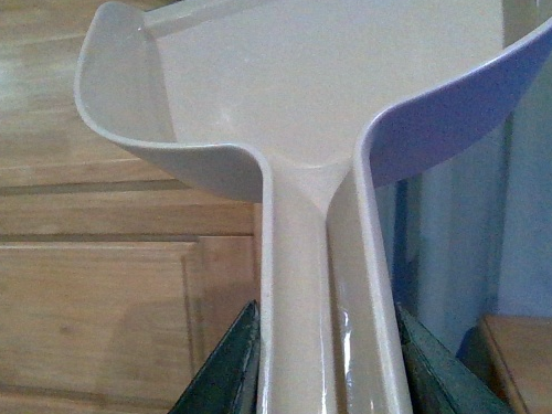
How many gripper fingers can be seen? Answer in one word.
Two
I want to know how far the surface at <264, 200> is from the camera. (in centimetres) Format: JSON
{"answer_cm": 11.1}
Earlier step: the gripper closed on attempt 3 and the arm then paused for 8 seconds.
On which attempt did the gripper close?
The gripper closed on attempt 3.
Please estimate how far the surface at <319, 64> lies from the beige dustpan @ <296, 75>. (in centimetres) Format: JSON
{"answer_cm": 1.3}
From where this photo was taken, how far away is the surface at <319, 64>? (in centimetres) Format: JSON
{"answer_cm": 23.2}
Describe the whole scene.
A pale pinkish-beige plastic item shaped like a dustpan fills much of the view, with its handle pointing down between dark gripper fingers. Behind it on the left is paneled brown wood. On the right there is a light blue surface that looks like a curtain, with another piece of wood below it.
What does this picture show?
A pale pinkish-beige object that looks like a dustpan is held up close to the camera, in front of wooden furniture and a light blue backdrop.
